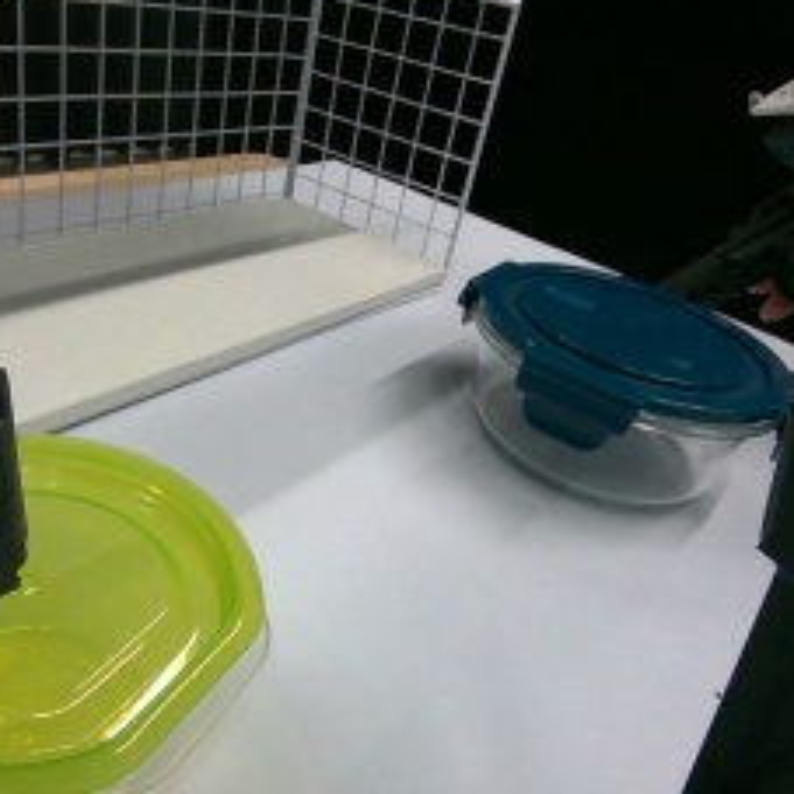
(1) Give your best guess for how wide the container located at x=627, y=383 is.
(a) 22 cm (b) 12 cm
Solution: b
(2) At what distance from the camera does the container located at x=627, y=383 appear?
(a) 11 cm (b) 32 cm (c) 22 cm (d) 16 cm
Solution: b
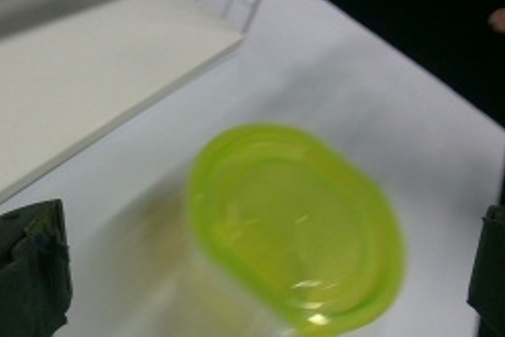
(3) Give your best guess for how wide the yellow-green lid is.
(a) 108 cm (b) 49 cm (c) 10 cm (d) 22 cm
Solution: c
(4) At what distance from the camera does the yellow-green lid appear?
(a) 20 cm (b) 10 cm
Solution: a
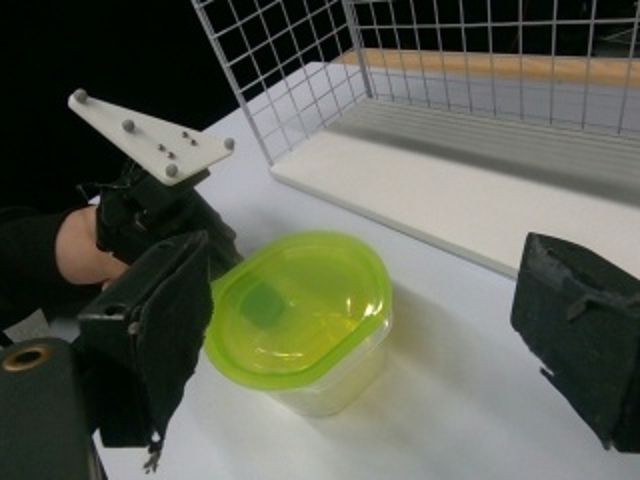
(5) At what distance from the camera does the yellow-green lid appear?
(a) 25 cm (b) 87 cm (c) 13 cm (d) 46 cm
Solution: a
